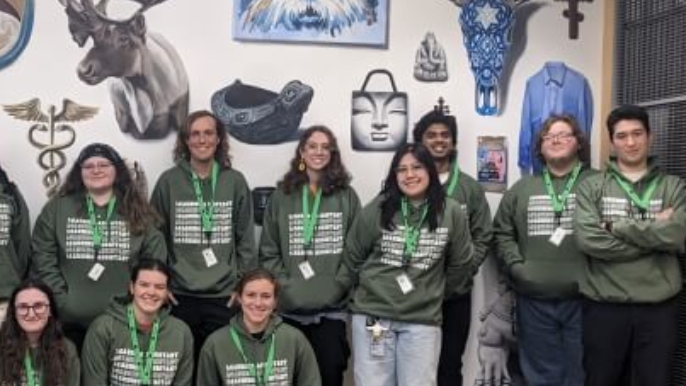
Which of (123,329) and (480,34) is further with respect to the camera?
(480,34)

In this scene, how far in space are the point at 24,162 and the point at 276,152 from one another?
1183 millimetres

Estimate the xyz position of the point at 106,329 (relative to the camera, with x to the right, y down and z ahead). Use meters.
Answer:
(-0.94, 0.54, 3.67)

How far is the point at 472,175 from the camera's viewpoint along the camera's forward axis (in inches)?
188

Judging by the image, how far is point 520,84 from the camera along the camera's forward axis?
4.87 meters

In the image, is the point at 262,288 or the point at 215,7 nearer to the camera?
the point at 262,288

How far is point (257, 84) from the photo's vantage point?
451cm

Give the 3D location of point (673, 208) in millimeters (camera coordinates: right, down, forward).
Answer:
(1357, 65, 4045)

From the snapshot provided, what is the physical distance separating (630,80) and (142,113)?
2.37 meters

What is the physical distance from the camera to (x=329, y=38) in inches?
181

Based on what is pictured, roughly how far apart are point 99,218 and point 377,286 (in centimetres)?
122

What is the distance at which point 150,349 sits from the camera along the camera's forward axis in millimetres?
3679

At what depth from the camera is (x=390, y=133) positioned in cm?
468

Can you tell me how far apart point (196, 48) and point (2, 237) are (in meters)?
1.28

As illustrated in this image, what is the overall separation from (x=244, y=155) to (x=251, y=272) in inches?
34.5

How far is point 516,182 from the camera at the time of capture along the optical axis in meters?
4.65

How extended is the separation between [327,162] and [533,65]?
1314 millimetres

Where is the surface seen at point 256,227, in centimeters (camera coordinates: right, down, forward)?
(-42, 16, 453)

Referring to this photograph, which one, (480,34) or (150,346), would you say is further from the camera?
(480,34)

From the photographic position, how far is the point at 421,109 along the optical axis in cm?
474

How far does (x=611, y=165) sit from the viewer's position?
4233mm
